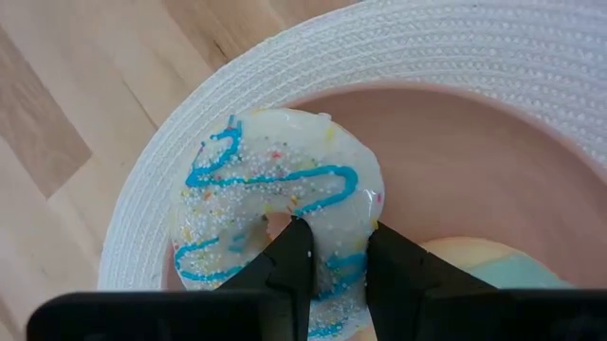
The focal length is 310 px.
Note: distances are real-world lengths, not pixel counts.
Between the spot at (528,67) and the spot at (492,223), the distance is 68 mm.
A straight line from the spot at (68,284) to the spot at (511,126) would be 257 mm long.
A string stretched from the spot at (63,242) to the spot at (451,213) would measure 225 mm.
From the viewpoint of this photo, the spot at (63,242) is 191 mm away.
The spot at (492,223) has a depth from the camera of 132 mm.
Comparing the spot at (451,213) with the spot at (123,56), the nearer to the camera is the spot at (451,213).
